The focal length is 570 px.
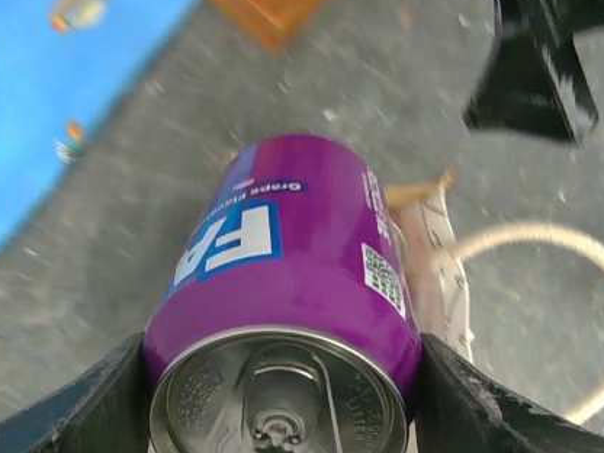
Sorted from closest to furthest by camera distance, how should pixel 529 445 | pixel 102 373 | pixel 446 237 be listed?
pixel 529 445
pixel 102 373
pixel 446 237

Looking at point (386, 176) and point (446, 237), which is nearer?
point (446, 237)

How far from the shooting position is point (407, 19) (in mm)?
523

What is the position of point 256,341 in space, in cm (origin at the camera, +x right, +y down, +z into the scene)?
(-0.9, 2.3, 10.9)

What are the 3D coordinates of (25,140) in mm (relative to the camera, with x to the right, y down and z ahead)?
(-212, -66, 435)

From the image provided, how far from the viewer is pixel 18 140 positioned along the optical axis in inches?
17.09

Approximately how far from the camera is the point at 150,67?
0.473 metres

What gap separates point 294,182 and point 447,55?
42.1 centimetres

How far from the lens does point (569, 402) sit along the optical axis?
491 mm

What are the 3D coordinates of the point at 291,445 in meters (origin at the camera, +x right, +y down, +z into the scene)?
(-0.002, 0.045, 0.114)

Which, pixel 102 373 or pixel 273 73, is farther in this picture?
pixel 273 73

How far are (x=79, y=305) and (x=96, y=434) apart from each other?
0.366 metres

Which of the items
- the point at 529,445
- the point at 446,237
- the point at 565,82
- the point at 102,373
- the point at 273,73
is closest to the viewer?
the point at 529,445

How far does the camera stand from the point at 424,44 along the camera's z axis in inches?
20.58

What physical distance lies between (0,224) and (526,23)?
0.374m

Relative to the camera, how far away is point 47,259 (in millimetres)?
433

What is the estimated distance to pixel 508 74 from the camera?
28.1cm

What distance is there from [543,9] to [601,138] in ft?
1.180

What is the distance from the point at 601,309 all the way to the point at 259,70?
37.3cm

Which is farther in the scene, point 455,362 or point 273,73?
point 273,73

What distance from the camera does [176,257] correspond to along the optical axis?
451 mm

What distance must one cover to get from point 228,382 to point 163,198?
0.362 metres

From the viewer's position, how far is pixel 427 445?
120mm
